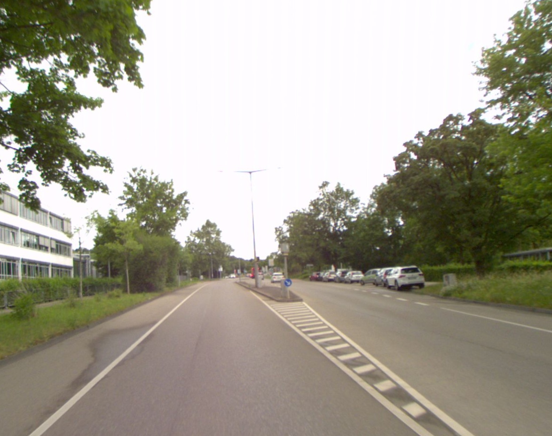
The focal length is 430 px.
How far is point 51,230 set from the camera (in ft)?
186

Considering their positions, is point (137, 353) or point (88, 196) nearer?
point (137, 353)

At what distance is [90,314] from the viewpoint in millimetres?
14613

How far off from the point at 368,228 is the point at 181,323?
205ft

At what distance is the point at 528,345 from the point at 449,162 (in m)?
22.7

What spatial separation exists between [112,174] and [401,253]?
188 ft

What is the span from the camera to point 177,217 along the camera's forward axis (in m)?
43.4

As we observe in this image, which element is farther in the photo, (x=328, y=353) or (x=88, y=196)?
(x=88, y=196)

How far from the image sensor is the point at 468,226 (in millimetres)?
26931

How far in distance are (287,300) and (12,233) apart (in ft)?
129

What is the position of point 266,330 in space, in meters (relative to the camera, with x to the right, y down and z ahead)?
(-0.33, 3.23, 12.10)

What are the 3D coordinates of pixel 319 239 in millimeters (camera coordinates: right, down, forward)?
(6298, 3569, 68942)

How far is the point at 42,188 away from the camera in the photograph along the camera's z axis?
11774 millimetres

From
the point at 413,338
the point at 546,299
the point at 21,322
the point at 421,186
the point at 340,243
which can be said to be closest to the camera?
the point at 413,338

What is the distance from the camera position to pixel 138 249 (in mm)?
27603

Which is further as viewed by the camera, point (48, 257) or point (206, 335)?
point (48, 257)

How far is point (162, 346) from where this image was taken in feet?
31.2

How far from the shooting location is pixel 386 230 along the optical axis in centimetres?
6381

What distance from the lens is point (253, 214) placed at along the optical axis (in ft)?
137

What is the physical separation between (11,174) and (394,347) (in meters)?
11.0

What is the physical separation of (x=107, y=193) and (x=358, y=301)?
46.2 feet

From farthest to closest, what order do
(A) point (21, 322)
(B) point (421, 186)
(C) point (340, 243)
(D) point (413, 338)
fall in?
(C) point (340, 243) > (B) point (421, 186) > (A) point (21, 322) > (D) point (413, 338)

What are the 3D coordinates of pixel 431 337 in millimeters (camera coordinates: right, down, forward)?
(3639, 2904, 10628)
